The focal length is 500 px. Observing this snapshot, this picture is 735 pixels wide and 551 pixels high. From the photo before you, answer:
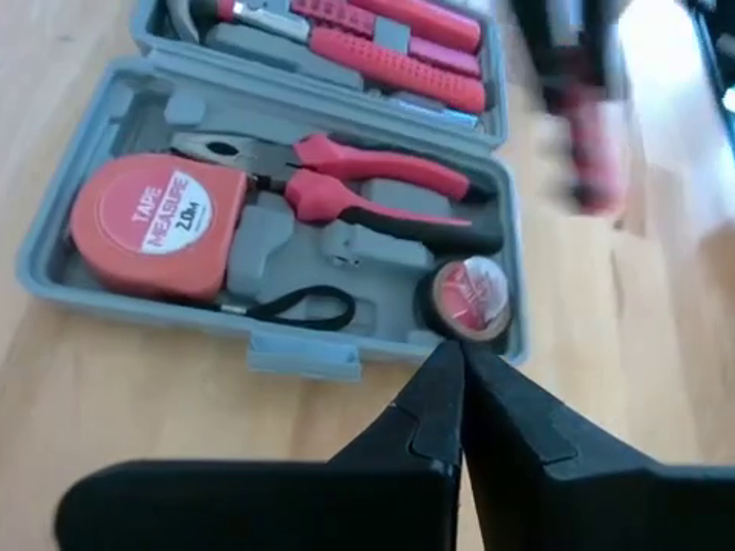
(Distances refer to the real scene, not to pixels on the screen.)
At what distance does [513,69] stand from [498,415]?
1.130 feet

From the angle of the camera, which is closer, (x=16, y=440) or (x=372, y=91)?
(x=16, y=440)

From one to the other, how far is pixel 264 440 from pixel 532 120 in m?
0.272

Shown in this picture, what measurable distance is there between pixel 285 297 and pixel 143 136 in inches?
4.00

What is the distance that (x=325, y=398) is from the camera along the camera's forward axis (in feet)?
0.701

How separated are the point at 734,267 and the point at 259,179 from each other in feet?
1.081

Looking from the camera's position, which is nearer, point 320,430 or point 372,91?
point 320,430

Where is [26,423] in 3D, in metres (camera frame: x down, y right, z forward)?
(0.052, -0.119, 0.181)

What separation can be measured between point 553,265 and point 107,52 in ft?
0.864

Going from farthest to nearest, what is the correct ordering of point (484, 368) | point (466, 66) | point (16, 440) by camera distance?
point (466, 66), point (16, 440), point (484, 368)

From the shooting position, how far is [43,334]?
0.641 ft

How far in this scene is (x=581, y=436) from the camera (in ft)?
0.203

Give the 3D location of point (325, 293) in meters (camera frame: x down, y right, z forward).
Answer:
(0.008, -0.018, 0.219)

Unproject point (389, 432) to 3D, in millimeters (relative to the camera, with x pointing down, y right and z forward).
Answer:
(21, 3, 66)

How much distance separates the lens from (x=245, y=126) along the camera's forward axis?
24.7 centimetres

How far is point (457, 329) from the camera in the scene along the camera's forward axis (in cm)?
22.1

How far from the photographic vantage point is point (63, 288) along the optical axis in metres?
0.180

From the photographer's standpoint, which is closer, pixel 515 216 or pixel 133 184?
pixel 133 184

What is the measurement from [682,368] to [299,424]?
0.223m

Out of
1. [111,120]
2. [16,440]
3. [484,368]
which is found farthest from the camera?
[111,120]

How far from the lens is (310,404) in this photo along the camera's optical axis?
21.1 cm

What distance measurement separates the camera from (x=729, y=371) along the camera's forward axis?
0.935ft

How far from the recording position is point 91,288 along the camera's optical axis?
19.4 cm
